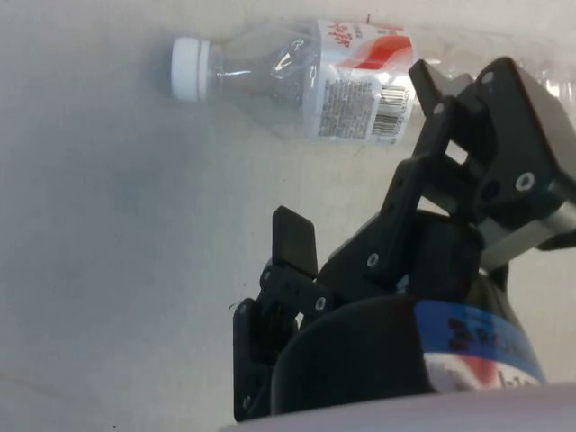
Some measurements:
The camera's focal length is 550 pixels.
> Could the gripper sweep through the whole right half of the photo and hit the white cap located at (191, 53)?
no
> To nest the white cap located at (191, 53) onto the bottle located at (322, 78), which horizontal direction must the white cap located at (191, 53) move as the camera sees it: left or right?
right
